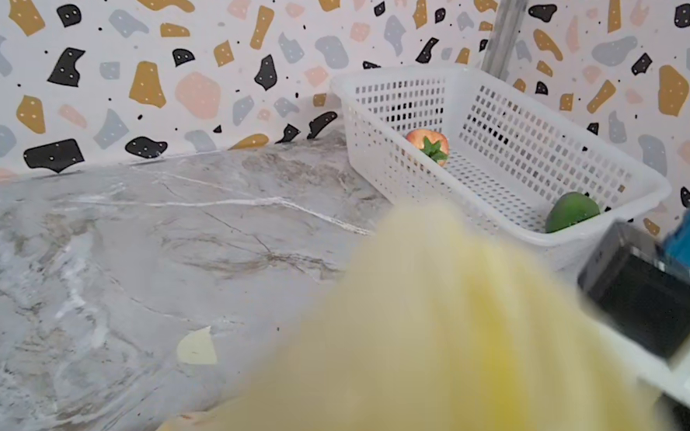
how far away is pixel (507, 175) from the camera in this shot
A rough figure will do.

72 cm from the camera.

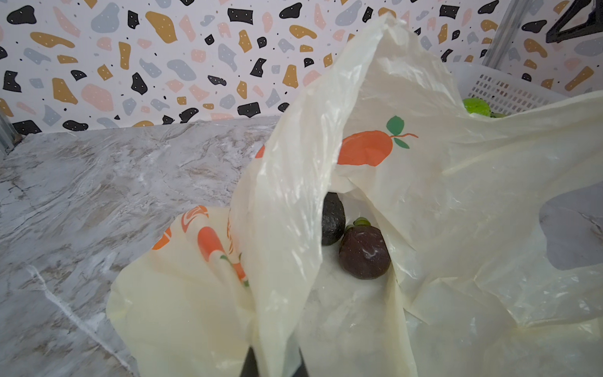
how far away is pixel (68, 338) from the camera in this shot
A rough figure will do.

25 cm from the camera.

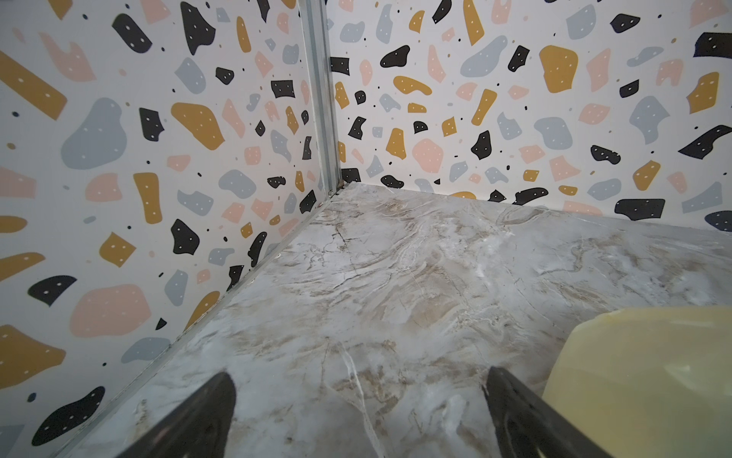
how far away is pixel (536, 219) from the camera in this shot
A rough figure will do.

39 cm from the camera.

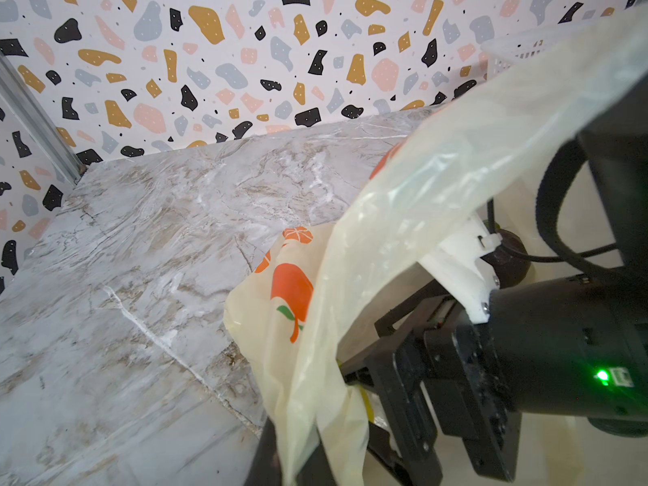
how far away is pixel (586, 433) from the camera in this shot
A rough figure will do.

22 cm from the camera.

